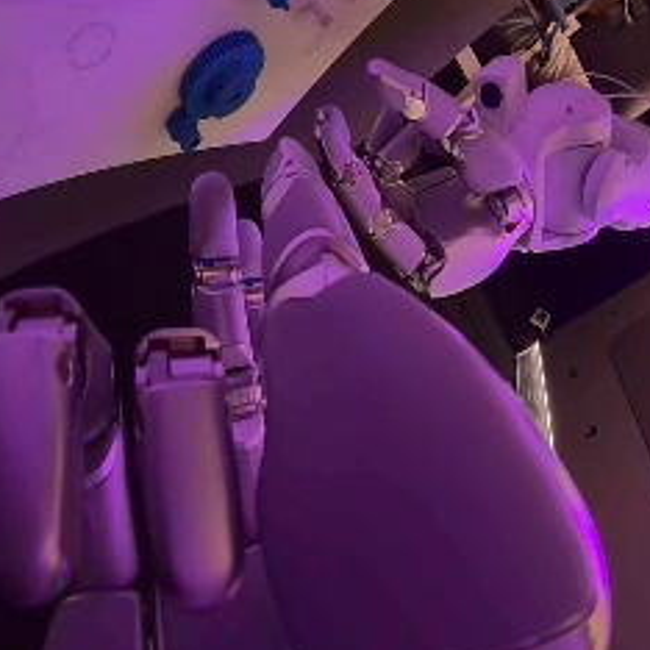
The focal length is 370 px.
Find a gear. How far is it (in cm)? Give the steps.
Location: (218, 70)
Opposite edges: (186, 113), (256, 43)
Size in the image = sqrt((256 - 186)^2 + (113 - 43)^2) = 99 px
Physical size: about 5.8 cm
Distance = focal length * physical size / size in the image = 370 * 5.8 / 99 = 21.7 cm
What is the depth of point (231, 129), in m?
0.32
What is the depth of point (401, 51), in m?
0.45
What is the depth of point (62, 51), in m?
0.12
